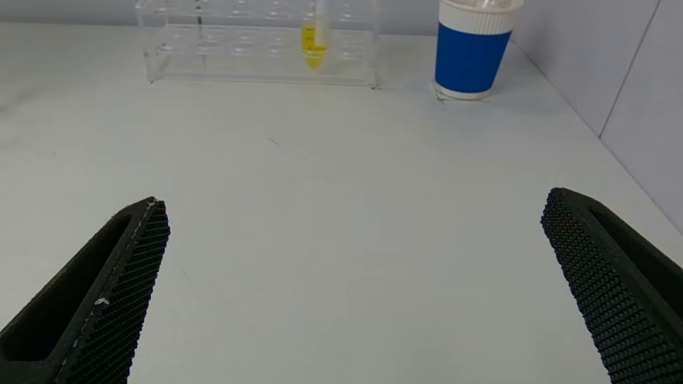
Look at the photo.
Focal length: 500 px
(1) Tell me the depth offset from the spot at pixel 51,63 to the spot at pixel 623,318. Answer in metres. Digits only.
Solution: -0.450
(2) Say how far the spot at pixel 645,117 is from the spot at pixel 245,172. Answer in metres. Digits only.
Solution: 0.316
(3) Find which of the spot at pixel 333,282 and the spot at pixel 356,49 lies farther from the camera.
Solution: spot at pixel 356,49
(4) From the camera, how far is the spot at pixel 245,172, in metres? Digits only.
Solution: 0.389
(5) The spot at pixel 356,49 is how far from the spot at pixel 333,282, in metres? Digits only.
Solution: 0.330
